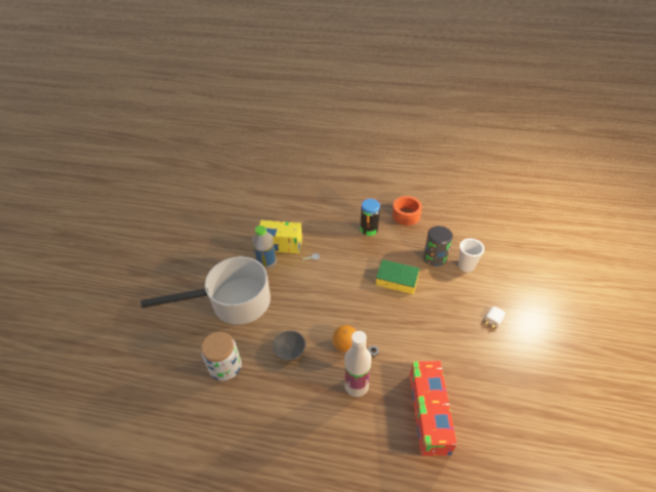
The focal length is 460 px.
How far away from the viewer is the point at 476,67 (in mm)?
2245

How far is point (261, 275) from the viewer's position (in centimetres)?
134.2

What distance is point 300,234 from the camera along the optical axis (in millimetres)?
1467

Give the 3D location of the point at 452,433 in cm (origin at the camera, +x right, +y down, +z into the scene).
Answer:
(27.1, 40.7, 100.4)

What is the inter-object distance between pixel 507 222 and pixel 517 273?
0.704 feet

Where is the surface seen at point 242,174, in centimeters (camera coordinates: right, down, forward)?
(-32.1, -26.7, 172.9)

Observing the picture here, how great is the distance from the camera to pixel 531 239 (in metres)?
1.478

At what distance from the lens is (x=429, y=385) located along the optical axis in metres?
1.078

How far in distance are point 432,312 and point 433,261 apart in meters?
0.169

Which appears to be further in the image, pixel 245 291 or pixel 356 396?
pixel 245 291

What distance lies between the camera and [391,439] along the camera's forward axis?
106.8 centimetres

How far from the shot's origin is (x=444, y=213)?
5.136 ft

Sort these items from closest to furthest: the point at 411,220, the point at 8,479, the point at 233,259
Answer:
the point at 8,479, the point at 233,259, the point at 411,220

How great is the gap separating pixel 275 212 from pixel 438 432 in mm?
887

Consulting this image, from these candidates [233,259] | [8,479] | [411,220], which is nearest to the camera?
[8,479]

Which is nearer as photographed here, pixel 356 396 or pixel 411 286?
pixel 356 396

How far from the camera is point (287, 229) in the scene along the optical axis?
1429 mm

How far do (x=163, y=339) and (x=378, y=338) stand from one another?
0.586 m

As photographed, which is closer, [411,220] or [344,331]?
[344,331]

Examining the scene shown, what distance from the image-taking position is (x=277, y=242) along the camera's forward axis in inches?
56.31

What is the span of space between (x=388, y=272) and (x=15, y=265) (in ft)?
3.818

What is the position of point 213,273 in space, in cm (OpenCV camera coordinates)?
(-32.4, 7.7, 131.0)

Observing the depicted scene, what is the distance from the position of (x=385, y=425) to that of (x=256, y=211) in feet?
2.735
